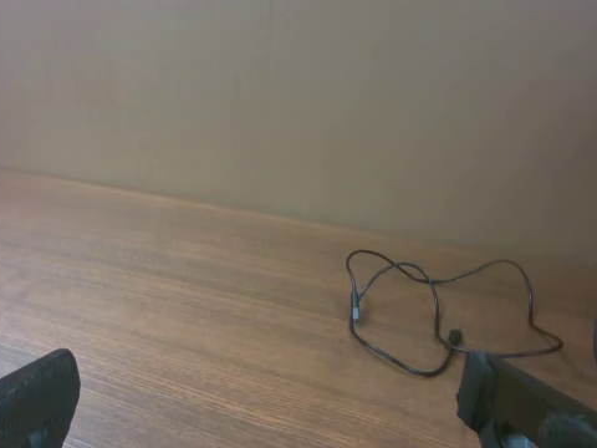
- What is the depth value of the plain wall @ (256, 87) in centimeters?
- 60.6 centimeters
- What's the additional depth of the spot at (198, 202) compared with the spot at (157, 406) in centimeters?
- 38.1 centimeters
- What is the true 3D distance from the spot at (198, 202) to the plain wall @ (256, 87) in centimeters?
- 21.7 centimeters
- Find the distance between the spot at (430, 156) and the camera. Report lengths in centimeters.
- 58.7 centimeters
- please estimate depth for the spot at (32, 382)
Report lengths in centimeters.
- 7.3 centimeters
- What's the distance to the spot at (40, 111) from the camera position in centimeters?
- 70.4 centimeters
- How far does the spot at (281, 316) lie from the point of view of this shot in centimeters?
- 42.3 centimeters
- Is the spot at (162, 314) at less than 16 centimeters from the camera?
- nope
